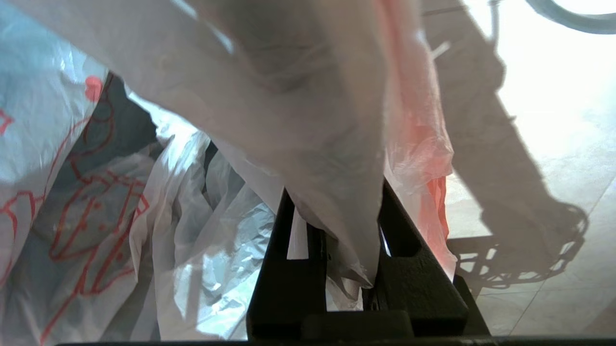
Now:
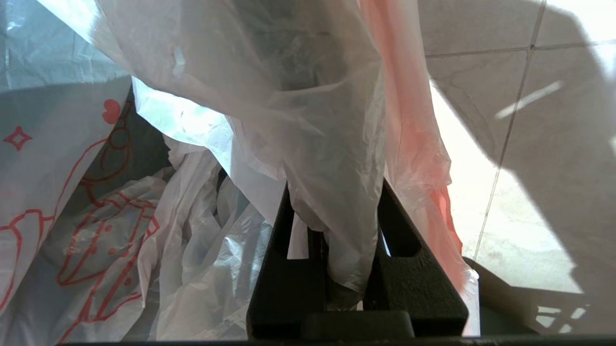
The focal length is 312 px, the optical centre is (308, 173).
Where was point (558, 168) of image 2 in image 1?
[453, 135]
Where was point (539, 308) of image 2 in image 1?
[461, 256]
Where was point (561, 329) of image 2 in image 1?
[481, 272]
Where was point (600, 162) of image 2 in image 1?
[481, 126]
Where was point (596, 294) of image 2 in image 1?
[500, 236]
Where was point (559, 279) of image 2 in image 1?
[472, 230]
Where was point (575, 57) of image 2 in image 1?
[447, 42]
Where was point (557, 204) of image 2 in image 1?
[458, 166]
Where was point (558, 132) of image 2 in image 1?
[447, 105]
